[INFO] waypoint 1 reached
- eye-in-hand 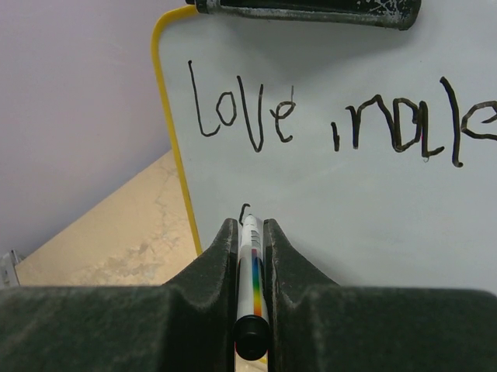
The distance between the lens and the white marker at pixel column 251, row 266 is 11.3 cm.
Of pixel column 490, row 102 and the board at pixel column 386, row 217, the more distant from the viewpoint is the board at pixel column 386, row 217.
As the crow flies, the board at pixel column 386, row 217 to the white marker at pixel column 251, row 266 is 9.6 cm.
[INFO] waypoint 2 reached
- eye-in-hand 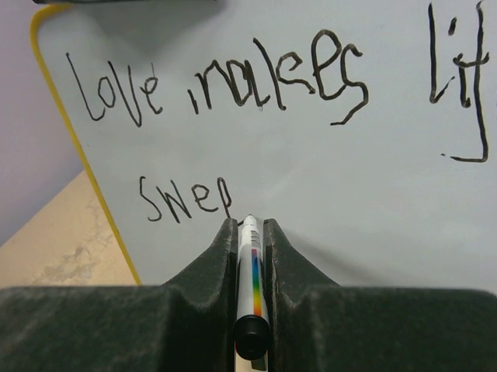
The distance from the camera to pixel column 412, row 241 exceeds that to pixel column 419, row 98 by 3.3 cm.
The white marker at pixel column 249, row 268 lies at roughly 11.6 cm from the camera.
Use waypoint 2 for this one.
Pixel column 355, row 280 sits 21.9 cm from the camera.
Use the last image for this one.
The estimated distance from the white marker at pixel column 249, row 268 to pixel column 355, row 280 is 13.0 cm.
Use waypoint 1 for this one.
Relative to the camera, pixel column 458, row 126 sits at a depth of 14.3 cm.
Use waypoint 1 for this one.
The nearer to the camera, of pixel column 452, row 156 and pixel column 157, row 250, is pixel column 452, row 156.
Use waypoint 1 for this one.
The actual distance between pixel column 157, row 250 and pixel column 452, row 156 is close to 39.4 cm.
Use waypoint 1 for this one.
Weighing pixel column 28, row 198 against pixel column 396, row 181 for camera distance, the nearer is pixel column 396, row 181.
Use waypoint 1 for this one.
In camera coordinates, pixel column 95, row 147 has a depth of 59.7 cm.
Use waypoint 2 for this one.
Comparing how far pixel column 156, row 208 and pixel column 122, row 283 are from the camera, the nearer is pixel column 156, row 208.
